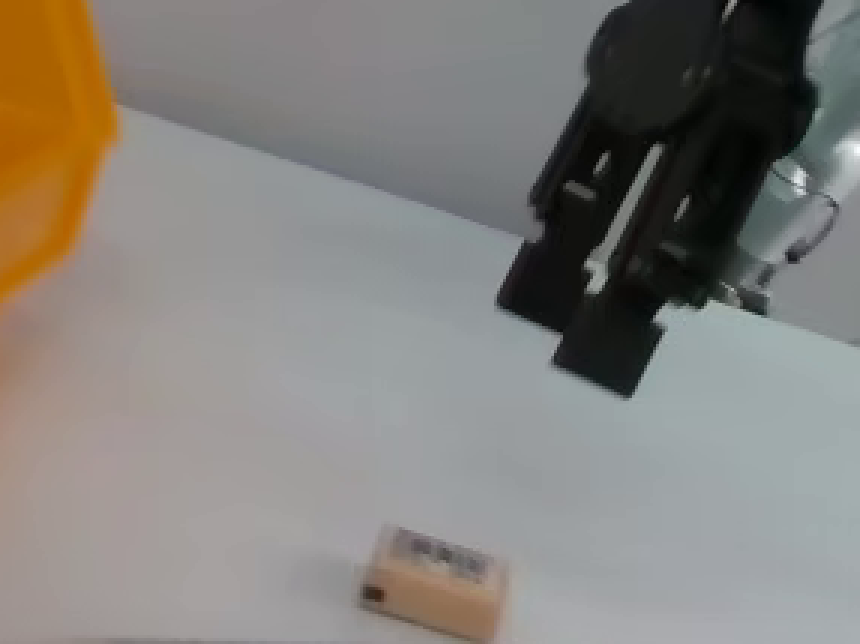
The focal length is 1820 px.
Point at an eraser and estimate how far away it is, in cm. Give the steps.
Position in the image: (438, 579)
Opposite edges: (365, 564), (503, 606)
Apparent span = sqrt((503 - 365)^2 + (606 - 564)^2) = 144 px
Physical span ≈ 3.2 cm
Distance = focal length * physical span / apparent span = 1820 * 3.2 / 144 = 40.4 cm
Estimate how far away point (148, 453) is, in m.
0.458
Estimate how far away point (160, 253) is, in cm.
60.5
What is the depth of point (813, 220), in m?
1.936
